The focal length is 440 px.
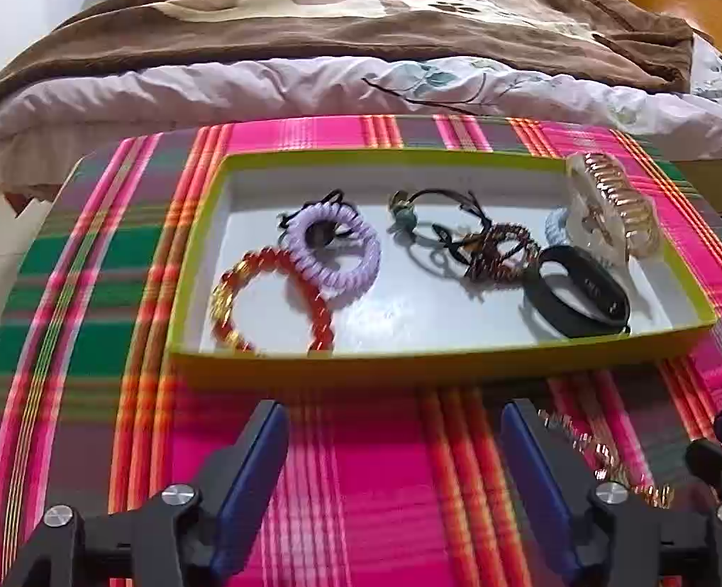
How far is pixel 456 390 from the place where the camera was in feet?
0.645

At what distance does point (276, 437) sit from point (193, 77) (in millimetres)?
616

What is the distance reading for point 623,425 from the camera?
0.598ft

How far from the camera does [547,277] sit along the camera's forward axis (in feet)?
0.797

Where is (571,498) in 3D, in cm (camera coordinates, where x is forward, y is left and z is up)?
(7.4, -4.2, -4.2)

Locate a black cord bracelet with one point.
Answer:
(439,230)

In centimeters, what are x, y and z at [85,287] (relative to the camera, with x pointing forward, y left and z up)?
(22.8, 16.9, 0.3)

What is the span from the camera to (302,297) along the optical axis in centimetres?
22.7

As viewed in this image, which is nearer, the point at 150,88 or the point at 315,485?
the point at 315,485

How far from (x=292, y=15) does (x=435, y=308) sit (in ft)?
2.691

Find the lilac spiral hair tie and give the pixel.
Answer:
[361, 258]

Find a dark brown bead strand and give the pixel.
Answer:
(499, 255)

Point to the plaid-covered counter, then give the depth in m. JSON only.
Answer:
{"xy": [70, 308], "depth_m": 0.217}

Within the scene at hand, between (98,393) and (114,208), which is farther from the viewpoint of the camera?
(114,208)

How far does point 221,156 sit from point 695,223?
41.1 cm

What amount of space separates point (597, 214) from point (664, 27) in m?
1.337

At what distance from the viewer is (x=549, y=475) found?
8.2 cm

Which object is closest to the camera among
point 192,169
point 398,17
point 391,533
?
point 391,533

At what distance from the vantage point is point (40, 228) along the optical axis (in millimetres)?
262

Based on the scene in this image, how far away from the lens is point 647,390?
0.195m

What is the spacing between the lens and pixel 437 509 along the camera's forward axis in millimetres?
159
